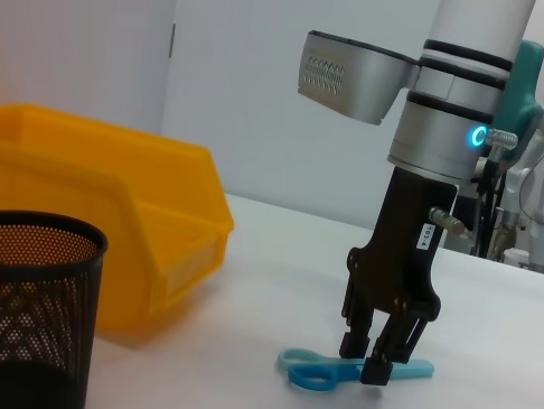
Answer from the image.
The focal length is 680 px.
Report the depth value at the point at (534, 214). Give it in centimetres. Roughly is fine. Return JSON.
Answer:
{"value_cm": 191}
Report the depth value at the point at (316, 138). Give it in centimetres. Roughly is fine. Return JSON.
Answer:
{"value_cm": 87}
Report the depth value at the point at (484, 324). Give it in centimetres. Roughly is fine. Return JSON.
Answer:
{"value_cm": 63}
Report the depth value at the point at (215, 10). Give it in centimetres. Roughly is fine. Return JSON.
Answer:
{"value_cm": 87}
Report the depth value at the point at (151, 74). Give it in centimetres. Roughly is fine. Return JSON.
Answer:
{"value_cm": 88}
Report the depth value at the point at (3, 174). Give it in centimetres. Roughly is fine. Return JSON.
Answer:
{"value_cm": 48}
